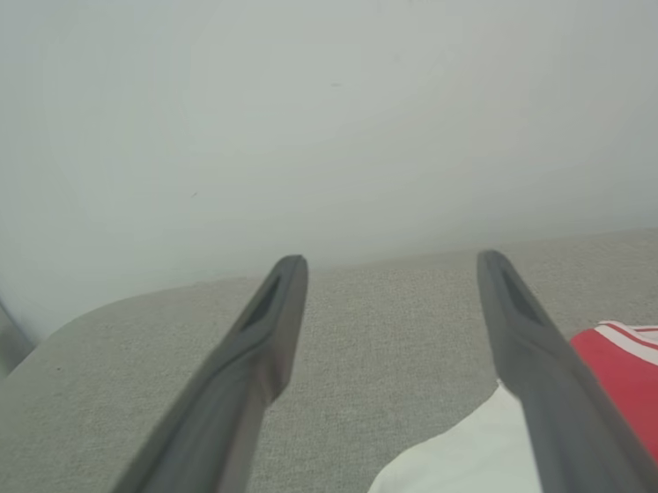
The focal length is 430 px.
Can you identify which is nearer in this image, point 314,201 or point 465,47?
point 465,47

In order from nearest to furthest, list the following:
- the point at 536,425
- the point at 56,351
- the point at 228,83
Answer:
1. the point at 536,425
2. the point at 56,351
3. the point at 228,83

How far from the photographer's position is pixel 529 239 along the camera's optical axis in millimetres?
596

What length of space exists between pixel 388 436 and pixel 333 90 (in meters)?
0.408

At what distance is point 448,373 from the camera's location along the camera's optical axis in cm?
28.5

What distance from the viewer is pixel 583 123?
20.26 inches

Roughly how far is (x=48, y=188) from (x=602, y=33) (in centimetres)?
72.9

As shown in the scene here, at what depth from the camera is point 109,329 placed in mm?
449

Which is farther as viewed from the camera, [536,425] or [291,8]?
[291,8]

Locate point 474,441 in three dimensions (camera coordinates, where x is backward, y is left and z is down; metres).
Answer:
(-0.238, -0.082, 0.113)

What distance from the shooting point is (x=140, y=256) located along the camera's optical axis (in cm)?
65.9

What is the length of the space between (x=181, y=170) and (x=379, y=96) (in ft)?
0.888

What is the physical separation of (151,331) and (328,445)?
232 millimetres

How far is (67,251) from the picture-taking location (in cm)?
66.5

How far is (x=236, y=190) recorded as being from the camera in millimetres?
600

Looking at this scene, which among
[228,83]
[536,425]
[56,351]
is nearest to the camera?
[536,425]

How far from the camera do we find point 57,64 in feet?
1.786

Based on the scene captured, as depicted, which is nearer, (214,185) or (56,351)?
(56,351)

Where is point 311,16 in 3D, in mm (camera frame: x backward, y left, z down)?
(-492, 20, -262)

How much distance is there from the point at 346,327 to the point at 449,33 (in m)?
0.365

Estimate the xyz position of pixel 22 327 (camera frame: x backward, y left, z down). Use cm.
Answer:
(-74.0, 46.1, 12.2)

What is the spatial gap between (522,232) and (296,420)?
1.481 feet

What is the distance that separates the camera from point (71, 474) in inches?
11.61
